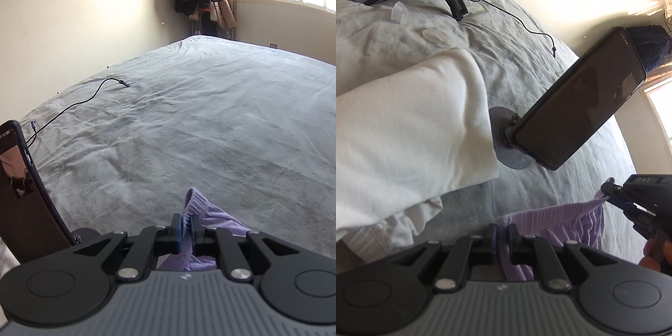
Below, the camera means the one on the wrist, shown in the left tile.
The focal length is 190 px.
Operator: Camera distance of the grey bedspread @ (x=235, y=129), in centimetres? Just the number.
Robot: 34.4
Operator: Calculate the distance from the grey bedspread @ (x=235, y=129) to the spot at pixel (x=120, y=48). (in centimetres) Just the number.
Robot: 164.0
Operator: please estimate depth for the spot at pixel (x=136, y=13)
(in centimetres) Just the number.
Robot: 140.1
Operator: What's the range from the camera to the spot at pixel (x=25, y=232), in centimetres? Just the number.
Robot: 12.9
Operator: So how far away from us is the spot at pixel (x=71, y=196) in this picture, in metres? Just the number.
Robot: 0.288
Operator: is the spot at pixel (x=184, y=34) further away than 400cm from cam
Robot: No.
